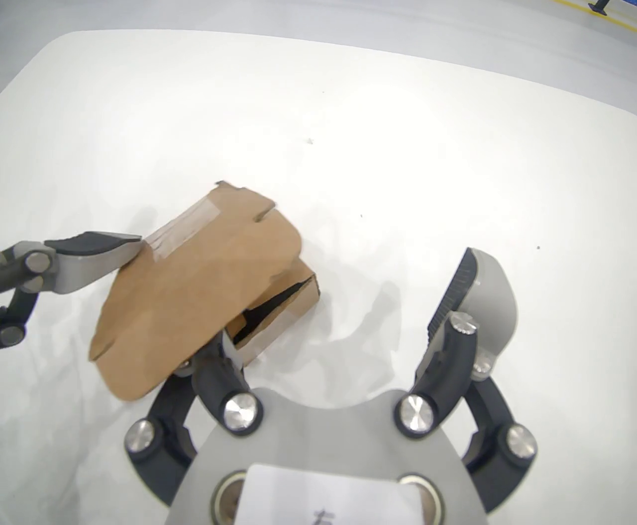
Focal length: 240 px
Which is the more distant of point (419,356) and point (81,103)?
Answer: point (81,103)
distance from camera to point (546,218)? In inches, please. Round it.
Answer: about 9 inches
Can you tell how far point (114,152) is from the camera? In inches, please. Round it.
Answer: about 10 inches
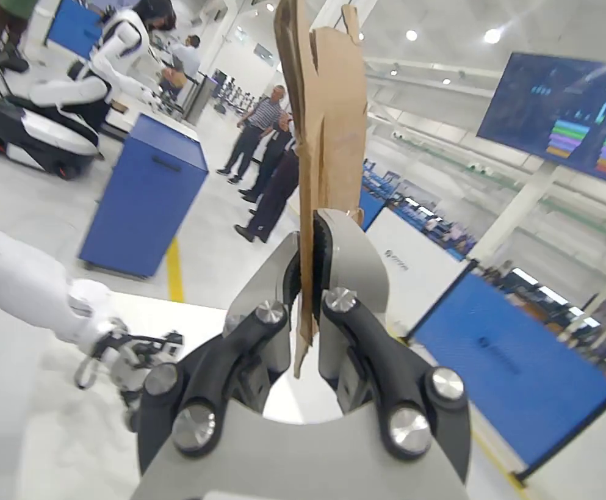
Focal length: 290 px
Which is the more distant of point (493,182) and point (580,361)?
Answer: point (493,182)
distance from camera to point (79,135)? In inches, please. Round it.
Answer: about 85 inches
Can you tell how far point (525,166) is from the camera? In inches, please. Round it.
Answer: about 132 inches
